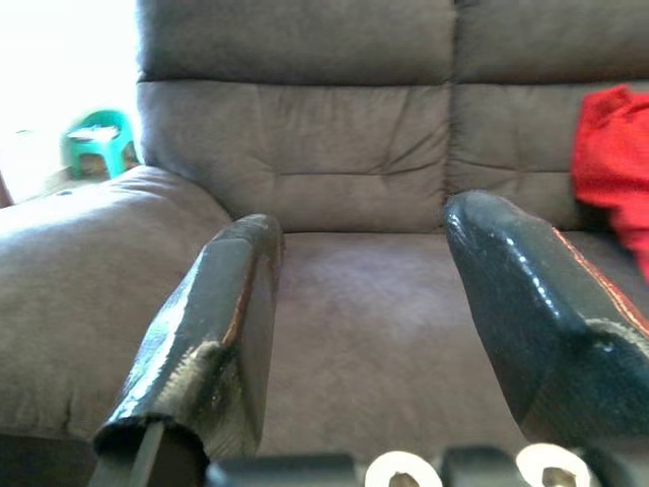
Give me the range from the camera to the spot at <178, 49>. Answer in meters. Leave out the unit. 0.824
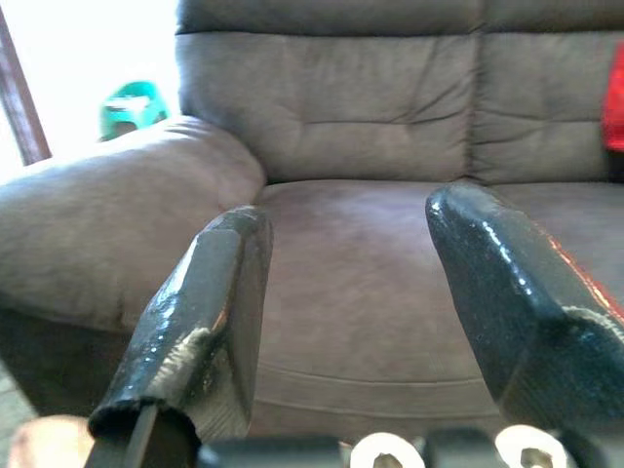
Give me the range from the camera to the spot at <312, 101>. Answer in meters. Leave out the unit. 0.828
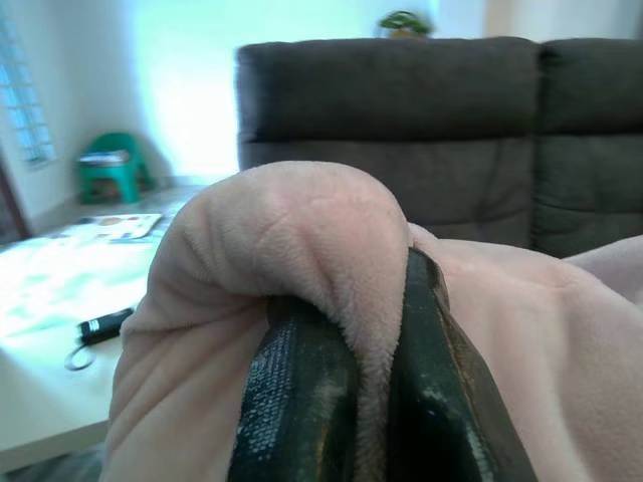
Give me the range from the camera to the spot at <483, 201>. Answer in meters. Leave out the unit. 0.921
